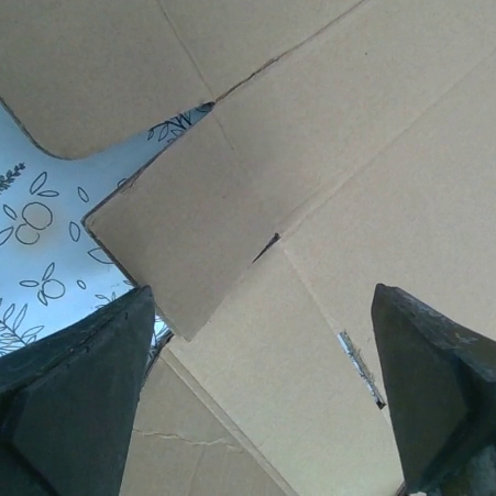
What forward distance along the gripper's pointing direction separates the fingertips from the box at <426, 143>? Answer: Approx. 3.9 inches.
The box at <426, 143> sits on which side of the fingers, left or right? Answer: Right, judging by the image.
